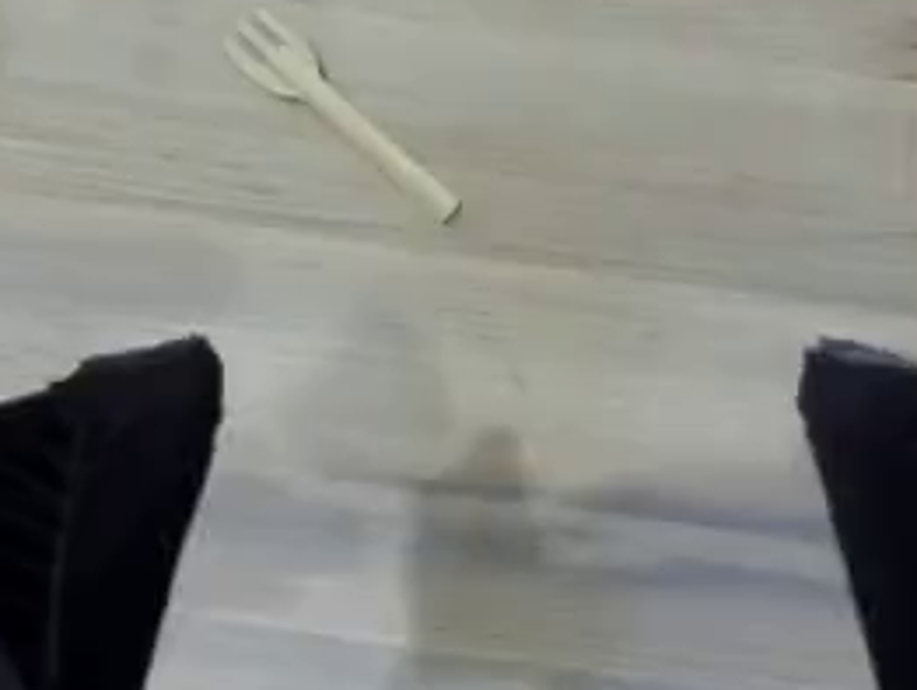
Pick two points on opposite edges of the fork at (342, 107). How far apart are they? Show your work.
True size ≈ 10.4 cm
Edges: (238, 29), (451, 190)
Size in pixels = sqrt((451 - 238)^2 + (190 - 29)^2) = 267 px
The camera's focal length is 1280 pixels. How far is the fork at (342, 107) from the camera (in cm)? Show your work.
Distance from the camera = focal length * true size / size in pixels = 1280 * 10.4 / 267 = 49.9 cm
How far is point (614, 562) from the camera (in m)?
0.470
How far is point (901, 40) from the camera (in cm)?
50.3
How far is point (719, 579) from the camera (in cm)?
47.0
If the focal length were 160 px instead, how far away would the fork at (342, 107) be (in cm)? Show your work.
Distance from the camera = focal length * true size / size in pixels = 160 * 10.4 / 267 = 6.2 cm
